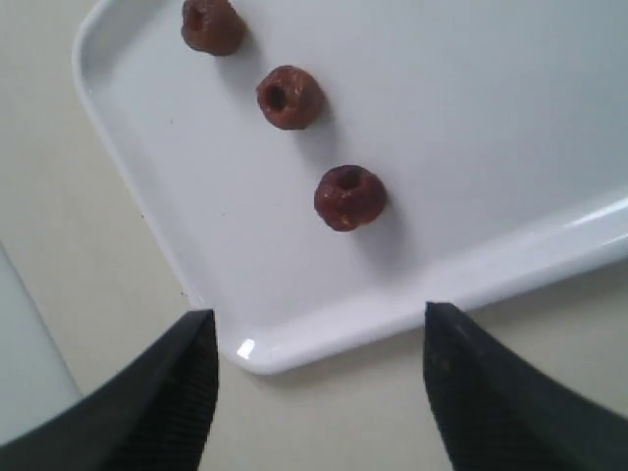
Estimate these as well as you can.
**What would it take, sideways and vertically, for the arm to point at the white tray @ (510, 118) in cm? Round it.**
right by 7cm; up by 4cm

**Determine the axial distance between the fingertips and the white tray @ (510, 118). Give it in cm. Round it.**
6cm

